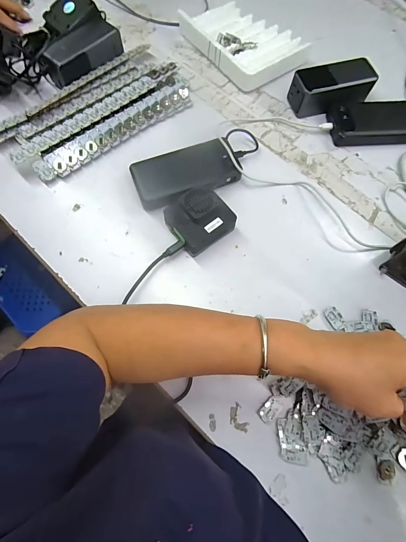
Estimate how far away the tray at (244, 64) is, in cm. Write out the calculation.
Edge pixels: (179, 9), (297, 68)
Actual span ≈ 24.5 cm
Span in the image = √((297 - 179)² + (68 - 9)²) = 132 px
Focal length ≈ 290 px
Depth = focal length × actual span / span in the image = 290 × 24.5 / 132 = 53.8 cm
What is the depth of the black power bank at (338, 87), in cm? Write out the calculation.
Edge pixels: (287, 95), (378, 77)
Actual span ≈ 15.7 cm
Span in the image = √((378 - 287)² + (95 - 77)²) = 93 px
Depth = focal length × actual span / span in the image = 290 × 15.7 / 93 = 49.0 cm
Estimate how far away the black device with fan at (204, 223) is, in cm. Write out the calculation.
Edge pixels: (176, 237), (224, 201)
Actual span ≈ 8.3 cm
Span in the image = √((224 - 176)² + (237 - 201)²) = 60 px
Depth = focal length × actual span / span in the image = 290 × 8.3 / 60 = 40.1 cm
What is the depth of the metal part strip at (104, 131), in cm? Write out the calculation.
Edge pixels: (38, 176), (187, 86)
Actual span ≈ 28.1 cm
Span in the image = √((187 - 38)² + (176 - 86)²) = 174 px
Depth = focal length × actual span / span in the image = 290 × 28.1 / 174 = 46.8 cm
